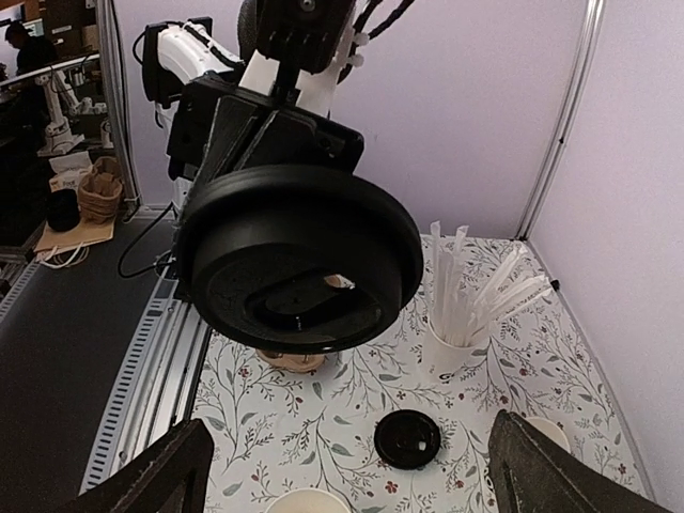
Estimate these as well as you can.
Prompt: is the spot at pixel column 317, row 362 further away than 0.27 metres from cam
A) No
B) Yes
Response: B

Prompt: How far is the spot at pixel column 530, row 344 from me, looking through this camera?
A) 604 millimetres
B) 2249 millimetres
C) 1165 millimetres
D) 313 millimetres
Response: A

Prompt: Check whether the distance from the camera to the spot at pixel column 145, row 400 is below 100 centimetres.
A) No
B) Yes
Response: B

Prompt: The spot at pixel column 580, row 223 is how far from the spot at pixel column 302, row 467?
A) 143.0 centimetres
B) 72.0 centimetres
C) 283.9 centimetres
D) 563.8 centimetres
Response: B

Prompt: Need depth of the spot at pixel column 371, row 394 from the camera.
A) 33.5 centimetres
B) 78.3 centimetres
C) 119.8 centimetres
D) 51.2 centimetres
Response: D

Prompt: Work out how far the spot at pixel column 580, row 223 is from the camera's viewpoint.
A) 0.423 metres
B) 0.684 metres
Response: B

